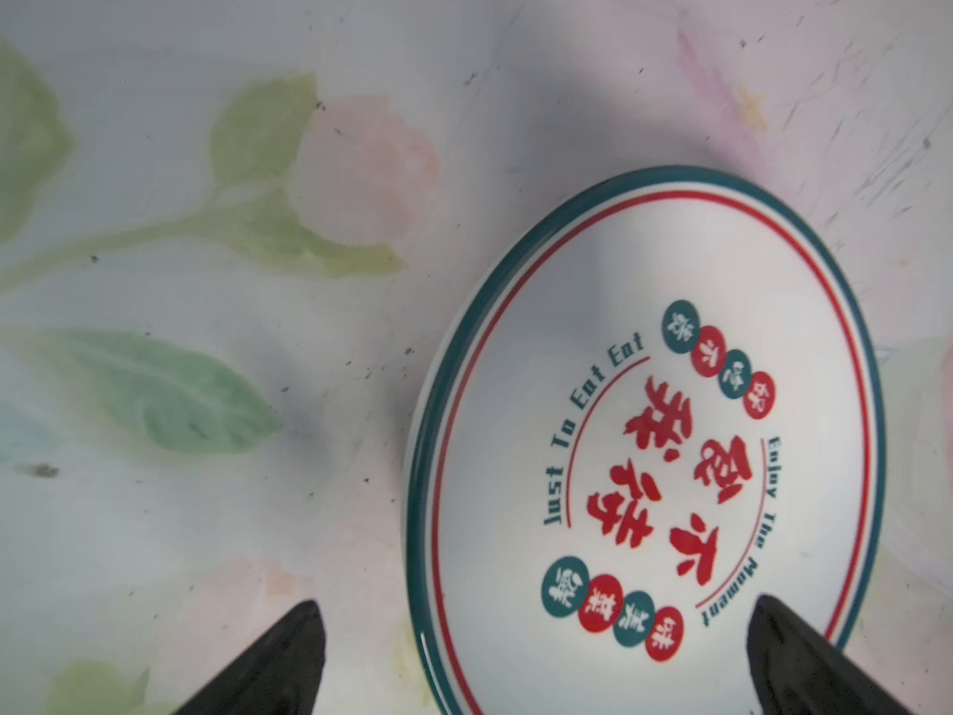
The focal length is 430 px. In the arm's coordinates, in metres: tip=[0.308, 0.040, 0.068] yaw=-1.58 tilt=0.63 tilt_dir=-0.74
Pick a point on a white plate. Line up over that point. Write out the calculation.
White plate: pixel (634, 413)
Going straight down, the gripper lands at: (479, 557)
Error right in the image ≈ 0.061 m
Error up in the image ≈ 0.035 m
Image right, in the arm's axes = (cos(yaw), sin(yaw)) = (cos(-1.58), sin(-1.58)) = (-0.009, -1.000)
Image up, in the arm's axes = (-sin(yaw), cos(yaw)) = (1.000, -0.009)
Move = error right · image right + error up · image up = 0.061 · (-0.009, -1.000) + 0.035 · (1.000, -0.009) = (0.034, -0.061) m
New position = tip + move = (0.308, 0.040) + (0.034, -0.061) = (0.342, -0.021) m
Length of the move = √(0.034² + (-0.061)²) = 0.070 m
Lined up before the move (within 0.02 m)? 0.070 ≥ 0.02, so no
